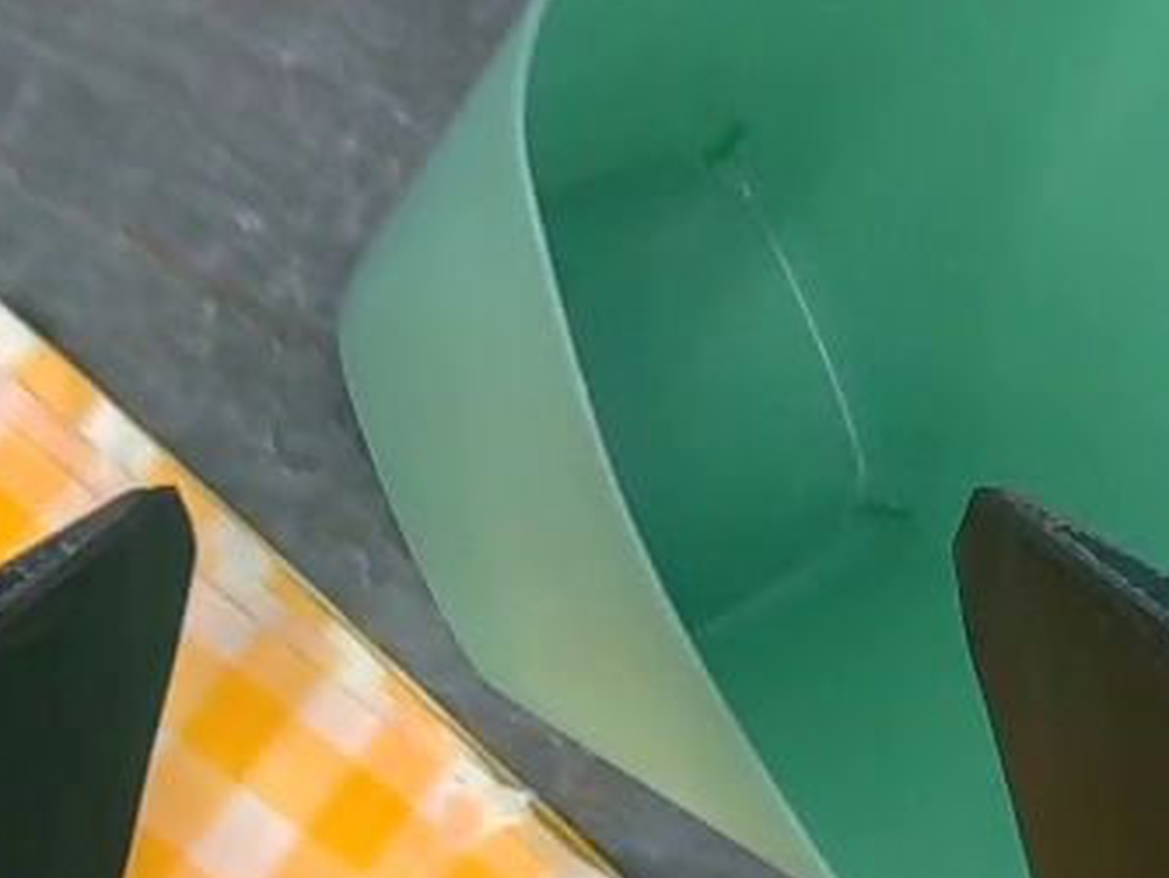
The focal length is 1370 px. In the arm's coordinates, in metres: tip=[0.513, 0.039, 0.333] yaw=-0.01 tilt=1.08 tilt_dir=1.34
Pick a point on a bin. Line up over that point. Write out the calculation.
Bin: pixel (1051, 201)
Where the gripper would land: (220, 561)
Error right in the picture ≈ 0.203 m
Error up in the picture ≈ 0.096 m
Picture right, in the arm's axes = (cos(yaw), sin(yaw)) = (cos(-0.01), sin(-0.01)) = (1.000, -0.010)
Picture up, in the arm's axes = (-sin(yaw), cos(yaw)) = (0.010, 1.000)
Move = error right × picture right + error up × picture up = 0.203 × (1.000, -0.010) + 0.096 × (0.010, 1.000) = (0.204, 0.094) m
New position = tip + move = (0.513, 0.039) + (0.204, 0.094) = (0.717, 0.133) m
Distance to move = √(0.204² + 0.094²) = 0.225 m
Lined up before moving (within 0.02 m)? 0.225 ≥ 0.02, so no
